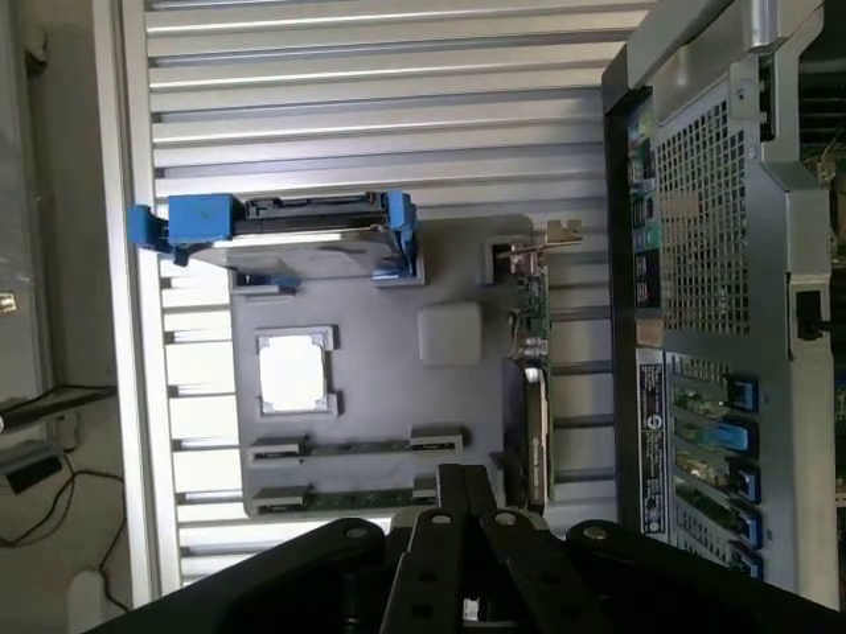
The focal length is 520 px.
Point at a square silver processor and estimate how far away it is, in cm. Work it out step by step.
Pixel: (292, 353)
Edge pixels: (295, 327), (298, 413)
Span in the image = √((298 − 295)² + (413 − 327)²) = 86 px
Physical span ≈ 5.9 cm
Distance = focal length × physical span / span in the image = 520 × 5.9 / 86 = 35.7 cm
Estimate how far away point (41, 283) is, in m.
1.133
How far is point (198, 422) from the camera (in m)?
0.380
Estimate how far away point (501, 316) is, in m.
0.367
